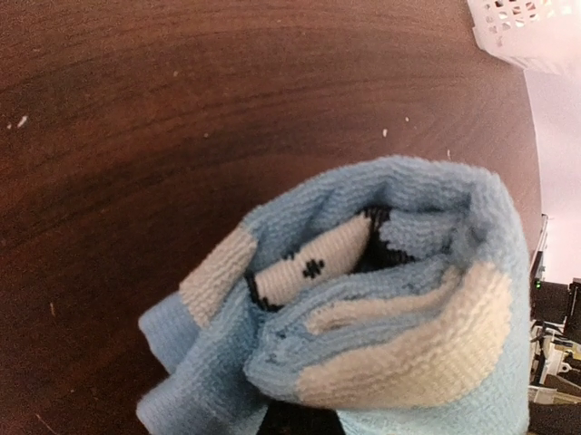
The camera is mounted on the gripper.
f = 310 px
Q: Give me the depth of the spot at (318, 281). Round it. Don't use digits.
A: seven centimetres
Q: What's the distance to the spot at (162, 13) from the camera position? Round it. Don't use digits.
A: seven centimetres
Q: Please determine how far apart the spot at (162, 13) and the spot at (548, 145) are. Round it. Don't use digits.
A: fifty-nine centimetres
